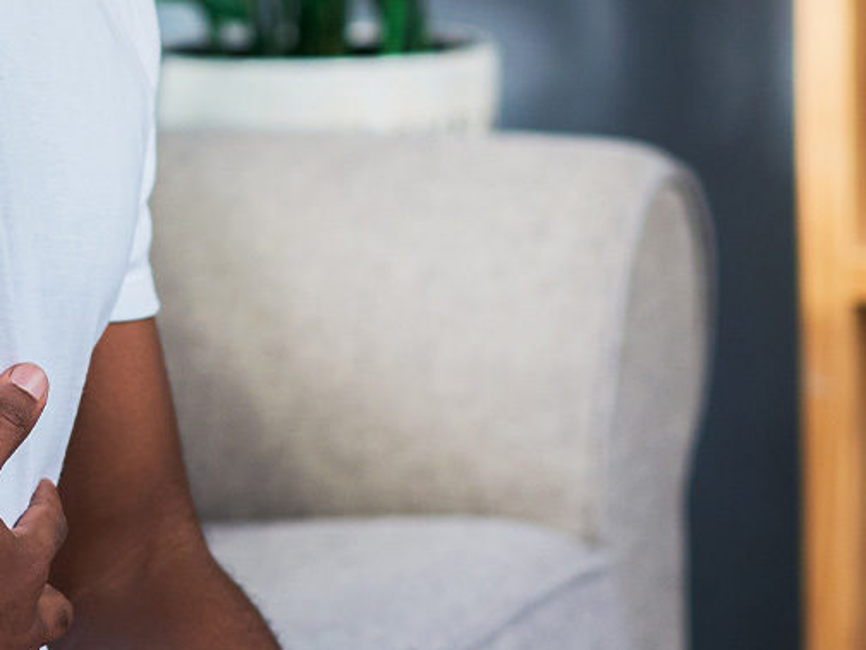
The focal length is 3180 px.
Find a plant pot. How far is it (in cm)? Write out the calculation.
Pixel: (337, 90)
Edges: (157, 97), (499, 85)
Apparent size = sqrt((499 - 157)**2 + (97 - 85)**2) = 342 px
Real size ~ 18.0 cm
Depth = focal length * real size / apparent size = 3180 * 18.0 / 342 = 167.4 cm
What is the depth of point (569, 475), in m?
1.407
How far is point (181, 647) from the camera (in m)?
1.007
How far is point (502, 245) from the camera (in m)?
1.417
